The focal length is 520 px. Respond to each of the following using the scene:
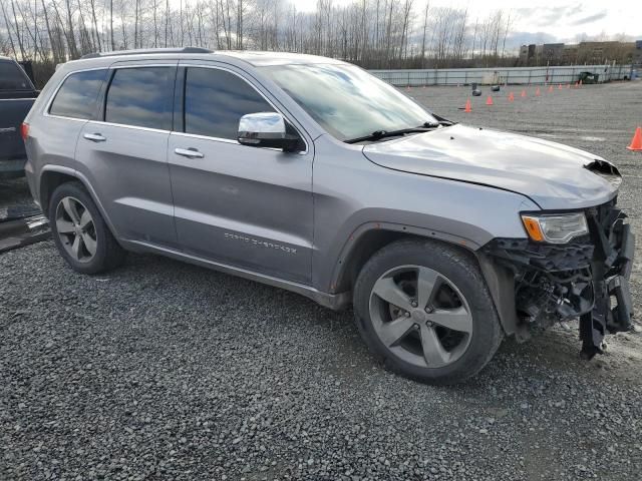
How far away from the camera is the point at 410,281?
2977 mm

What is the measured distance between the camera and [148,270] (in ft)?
15.7

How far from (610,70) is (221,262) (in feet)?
215

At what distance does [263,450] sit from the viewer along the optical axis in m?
2.53

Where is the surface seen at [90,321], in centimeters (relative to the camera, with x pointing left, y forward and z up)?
(170, 383, -60)

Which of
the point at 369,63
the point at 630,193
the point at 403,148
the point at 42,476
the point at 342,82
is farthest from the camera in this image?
the point at 369,63

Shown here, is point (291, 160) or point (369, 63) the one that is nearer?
point (291, 160)

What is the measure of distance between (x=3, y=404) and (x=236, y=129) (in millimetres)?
2112

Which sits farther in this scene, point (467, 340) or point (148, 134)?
point (148, 134)

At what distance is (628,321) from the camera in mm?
2896

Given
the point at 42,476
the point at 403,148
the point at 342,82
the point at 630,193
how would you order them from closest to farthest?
the point at 42,476 → the point at 403,148 → the point at 342,82 → the point at 630,193

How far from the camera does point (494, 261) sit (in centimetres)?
262

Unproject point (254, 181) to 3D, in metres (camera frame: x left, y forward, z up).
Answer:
(0.42, 3.29, 0.37)

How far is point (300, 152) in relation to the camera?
123 inches

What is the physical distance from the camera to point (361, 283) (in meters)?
3.04

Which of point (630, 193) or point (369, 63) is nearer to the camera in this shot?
point (630, 193)

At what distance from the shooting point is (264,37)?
5788 centimetres

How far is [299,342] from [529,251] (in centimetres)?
166

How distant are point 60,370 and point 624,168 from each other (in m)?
9.00

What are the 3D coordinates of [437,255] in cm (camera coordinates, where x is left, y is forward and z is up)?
(-62, 274, -8)

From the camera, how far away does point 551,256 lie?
252 centimetres

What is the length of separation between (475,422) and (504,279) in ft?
2.52

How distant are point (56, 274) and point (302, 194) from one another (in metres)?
2.85
